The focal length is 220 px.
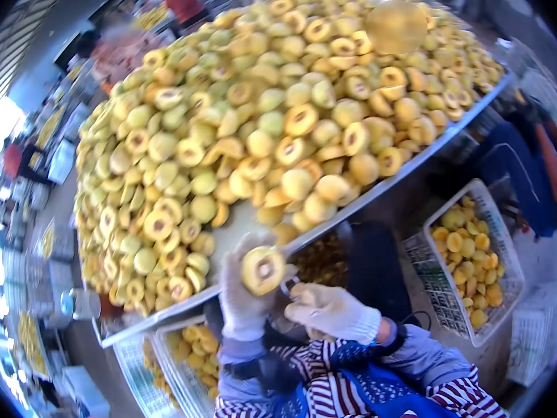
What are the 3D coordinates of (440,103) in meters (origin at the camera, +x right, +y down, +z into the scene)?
(0.459, -0.294, 0.421)

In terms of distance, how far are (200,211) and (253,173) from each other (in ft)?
0.555

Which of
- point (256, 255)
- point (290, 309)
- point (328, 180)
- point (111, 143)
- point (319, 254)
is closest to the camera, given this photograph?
point (290, 309)

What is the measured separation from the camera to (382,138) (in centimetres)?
42.6

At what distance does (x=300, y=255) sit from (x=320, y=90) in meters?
0.596

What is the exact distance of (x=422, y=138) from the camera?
419mm

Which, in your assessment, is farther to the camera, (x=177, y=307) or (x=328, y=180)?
(x=177, y=307)

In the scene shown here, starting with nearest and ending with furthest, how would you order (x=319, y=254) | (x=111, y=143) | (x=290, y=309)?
(x=290, y=309), (x=111, y=143), (x=319, y=254)

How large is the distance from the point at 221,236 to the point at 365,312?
1.357 ft

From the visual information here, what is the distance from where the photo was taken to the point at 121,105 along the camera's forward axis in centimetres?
38.6

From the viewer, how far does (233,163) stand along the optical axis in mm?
505

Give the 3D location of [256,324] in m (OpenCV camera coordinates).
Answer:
(-0.033, 0.176, 0.294)

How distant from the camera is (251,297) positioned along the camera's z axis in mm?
295

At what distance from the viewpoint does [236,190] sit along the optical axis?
487 millimetres

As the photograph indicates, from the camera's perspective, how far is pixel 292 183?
0.439 m

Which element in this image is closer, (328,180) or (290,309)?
(290,309)

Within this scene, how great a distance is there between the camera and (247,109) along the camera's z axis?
46.8cm

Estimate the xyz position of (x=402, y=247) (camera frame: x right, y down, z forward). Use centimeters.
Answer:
(51.9, 16.3, 78.1)

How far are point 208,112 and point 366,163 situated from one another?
14.48 inches

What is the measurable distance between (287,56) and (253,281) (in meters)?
0.530

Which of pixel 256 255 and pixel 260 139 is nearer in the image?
pixel 256 255

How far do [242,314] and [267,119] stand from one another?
15.73 inches

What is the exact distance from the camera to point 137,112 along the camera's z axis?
16.03 inches
